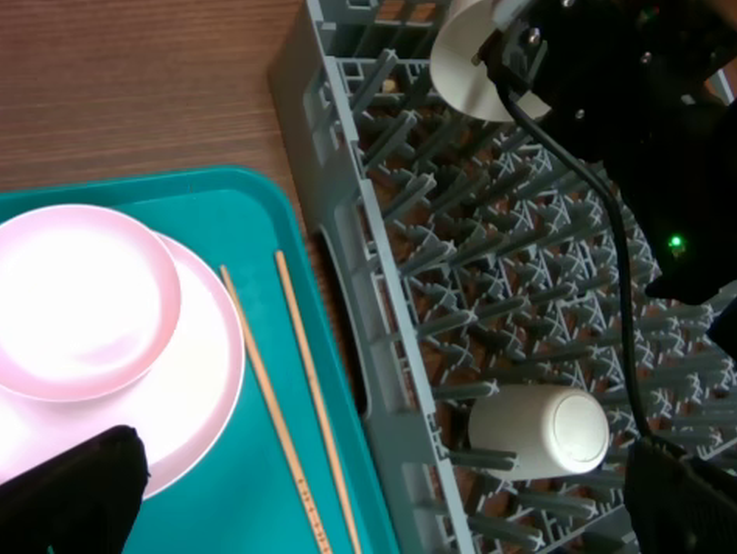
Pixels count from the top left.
[request] Should a planner that only sees the left half of the picture be able to grasp the pale pink round bowl at (66, 299)?
A) yes B) no
[reply] A)
[request] For the shortest reach from an image edge to the pale pink round bowl at (66, 299), should the arm enter from the right or left edge?
A) left B) right
[reply] A)
